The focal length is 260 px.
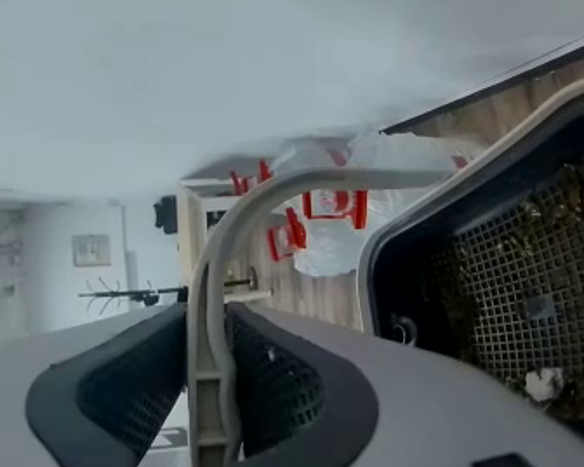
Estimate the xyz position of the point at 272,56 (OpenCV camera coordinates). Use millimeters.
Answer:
(-14, -255, 333)

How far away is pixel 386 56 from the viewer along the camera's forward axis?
14.89 inches

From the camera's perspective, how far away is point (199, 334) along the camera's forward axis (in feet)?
0.321

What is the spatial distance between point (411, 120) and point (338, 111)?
0.313 m

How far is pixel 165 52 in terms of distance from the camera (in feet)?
0.874

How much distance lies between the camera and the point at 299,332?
0.093 metres

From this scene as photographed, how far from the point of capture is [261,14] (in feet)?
0.772

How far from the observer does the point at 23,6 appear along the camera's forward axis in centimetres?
9.9

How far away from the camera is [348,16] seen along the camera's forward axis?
0.863 feet

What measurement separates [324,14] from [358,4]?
0.043m

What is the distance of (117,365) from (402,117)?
2.848ft

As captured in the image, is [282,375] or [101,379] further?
[282,375]

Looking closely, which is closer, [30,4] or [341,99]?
[30,4]

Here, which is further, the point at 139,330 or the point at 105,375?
the point at 139,330

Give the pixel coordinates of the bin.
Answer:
(560, 273)

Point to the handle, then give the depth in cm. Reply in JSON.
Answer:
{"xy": [211, 344], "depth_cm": 9.8}

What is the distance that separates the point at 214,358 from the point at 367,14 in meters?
0.372

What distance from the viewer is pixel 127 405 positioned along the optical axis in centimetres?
6.3

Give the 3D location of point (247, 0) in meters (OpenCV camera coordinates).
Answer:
(-0.028, -0.239, 0.207)
